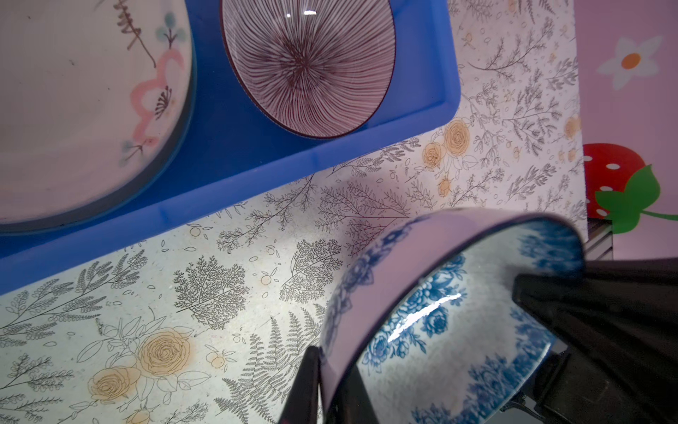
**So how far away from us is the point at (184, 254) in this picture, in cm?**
The point at (184, 254) sits about 19.8 centimeters away.

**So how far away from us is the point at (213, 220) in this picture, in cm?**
The point at (213, 220) sits about 20.2 centimeters away.

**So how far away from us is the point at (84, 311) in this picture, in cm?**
The point at (84, 311) sits about 17.9 centimeters away.

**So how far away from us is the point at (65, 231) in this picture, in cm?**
The point at (65, 231) sits about 14.8 centimeters away.

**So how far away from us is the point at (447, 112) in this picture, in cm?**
The point at (447, 112) sits about 15.1 centimeters away.

